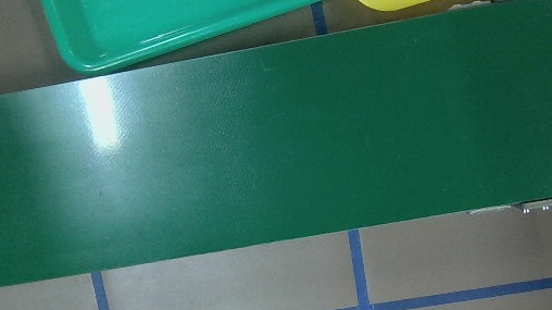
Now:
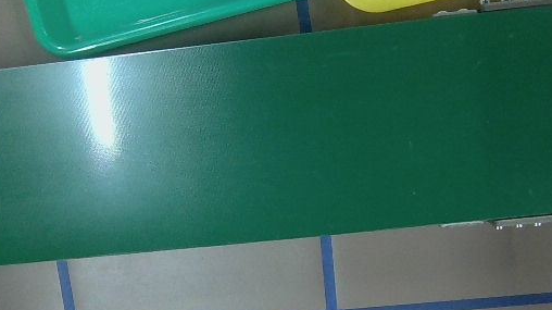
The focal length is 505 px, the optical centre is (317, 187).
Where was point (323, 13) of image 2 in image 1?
[338, 15]
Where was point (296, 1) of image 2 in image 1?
[311, 6]
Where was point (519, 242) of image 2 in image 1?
[546, 224]
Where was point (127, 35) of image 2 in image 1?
[150, 49]
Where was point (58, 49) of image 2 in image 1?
[85, 67]
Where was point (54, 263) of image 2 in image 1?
[88, 277]
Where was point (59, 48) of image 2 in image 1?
[86, 66]
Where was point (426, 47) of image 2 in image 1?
[444, 40]
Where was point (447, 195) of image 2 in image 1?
[473, 182]
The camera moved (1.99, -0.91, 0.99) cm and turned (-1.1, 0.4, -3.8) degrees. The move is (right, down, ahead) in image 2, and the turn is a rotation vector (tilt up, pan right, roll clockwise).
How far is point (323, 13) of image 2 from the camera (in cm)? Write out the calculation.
Same point in image 1: (338, 15)
Lens distortion: small
With the camera's turn undone = (338, 15) rotated by (1.1, -0.4, 3.8) degrees = (346, 6)
Disparity in x = 346 - 323 = 23 px
Pixels from centre = 346 - 317 = 29 px
Depth = (focal length · move right - pixels from centre · move ahead) / disparity = (505 · 1.99 - 29 · 0.99) / 23 = (1004.95 - 28.71) / 23 = 976.24 / 23 = 42.4 cm
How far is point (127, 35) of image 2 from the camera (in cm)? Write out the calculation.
Same point in image 1: (150, 49)
Lens distortion: small
With the camera's turn undone = (150, 49) rotated by (1.1, -0.4, 3.8) degrees = (155, 27)
Disparity in x = 155 - 127 = 28 px
Pixels from centre = 155 - 317 = -162 px
Depth = (focal length · move right - pixels from centre · move ahead) / disparity = (505 · 1.99 - (-162) · 0.99) / 28 = (1004.95 - (-160.38)) / 28 = 1165.33 / 28 = 41.6 cm
